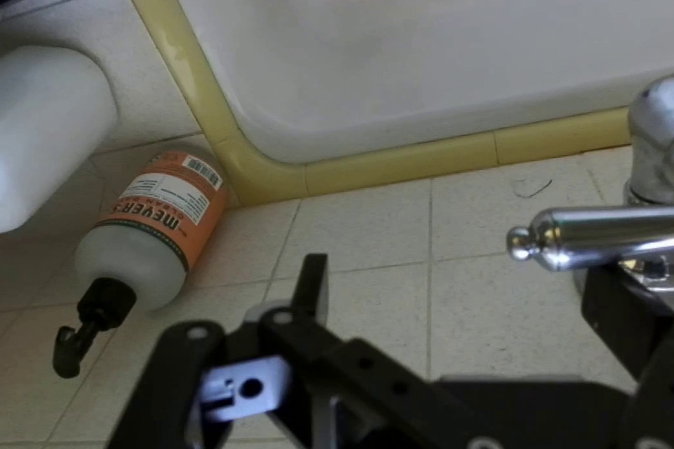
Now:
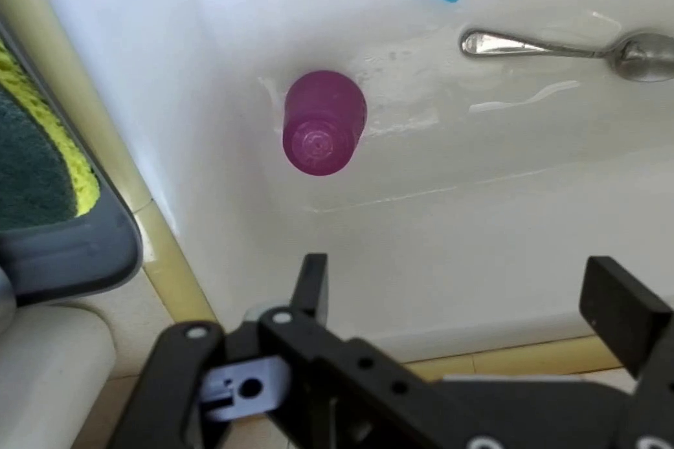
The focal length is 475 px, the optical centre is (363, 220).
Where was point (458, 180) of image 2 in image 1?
out of view
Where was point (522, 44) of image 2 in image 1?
out of view
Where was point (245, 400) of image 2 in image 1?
on the gripper
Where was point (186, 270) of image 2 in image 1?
[179, 11]
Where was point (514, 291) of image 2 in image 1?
[550, 63]
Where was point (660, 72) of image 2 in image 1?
out of view
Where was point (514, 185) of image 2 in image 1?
out of view
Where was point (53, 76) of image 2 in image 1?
out of view
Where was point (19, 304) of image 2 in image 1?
out of view
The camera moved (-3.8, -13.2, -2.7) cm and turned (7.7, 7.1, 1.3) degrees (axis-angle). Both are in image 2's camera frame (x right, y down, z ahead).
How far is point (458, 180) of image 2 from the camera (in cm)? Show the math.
Match in image 1: out of view, so can't triangulate
Estimated depth ≈ 47.6 cm
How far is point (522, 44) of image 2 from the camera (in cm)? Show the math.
Match in image 1: out of view, so can't triangulate
Estimated depth ≈ 41.7 cm
